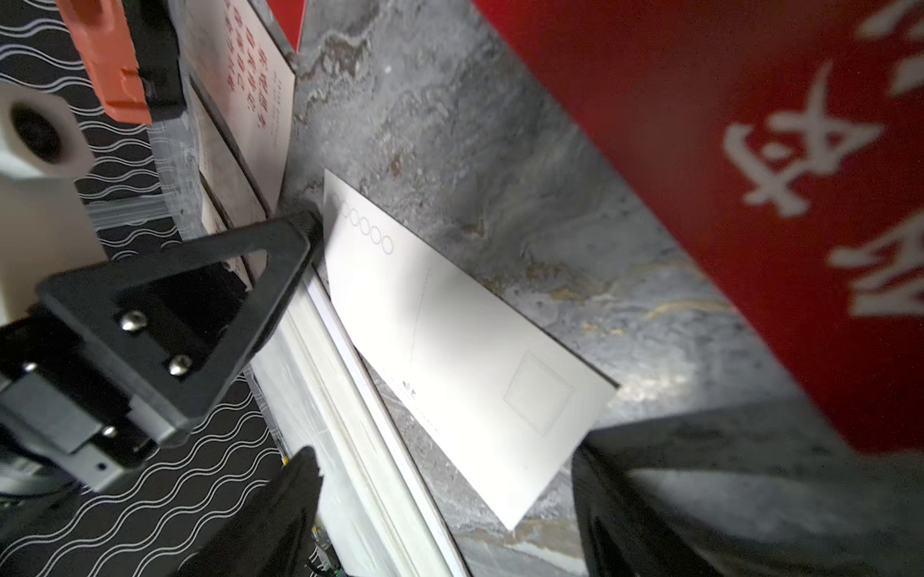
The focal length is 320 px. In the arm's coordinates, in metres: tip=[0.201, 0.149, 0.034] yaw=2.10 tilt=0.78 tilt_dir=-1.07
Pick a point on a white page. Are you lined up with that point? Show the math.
White page: pixel (502, 395)
Spot straight below the gripper: (509, 409)
Error right in the picture ~ -0.004 m
Error up in the picture ~ 0.003 m
Picture right, in the arm's axes = (cos(yaw), sin(yaw)) = (cos(2.10), sin(2.10)) = (-0.505, 0.863)
Picture up, in the arm's axes = (-sin(yaw), cos(yaw)) = (-0.863, -0.505)
Move = error right * picture right + error up * picture up = -0.004 * (-0.505, 0.863) + 0.003 * (-0.863, -0.505) = (-0.001, -0.005) m
New position = tip + move = (0.201, 0.149) + (-0.001, -0.005) = (0.200, 0.144) m
Length of the move = sqrt((-0.001)**2 + (-0.005)**2) = 0.005 m
Lined up (within 0.02 m)? 0.005 < 0.02, so yes
